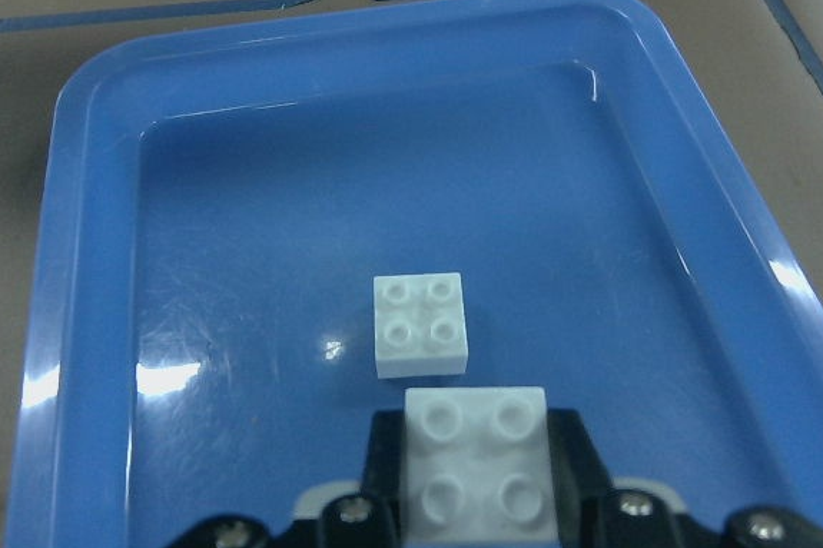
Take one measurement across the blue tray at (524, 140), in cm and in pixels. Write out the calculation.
Real span ≈ 26.4 cm
Edge pixels: (36, 272), (799, 267)
Span in pixels = √((799 - 36)² + (272 - 267)²) = 763 px
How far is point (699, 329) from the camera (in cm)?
25.1
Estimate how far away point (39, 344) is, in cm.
21.6
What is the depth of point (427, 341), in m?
0.225
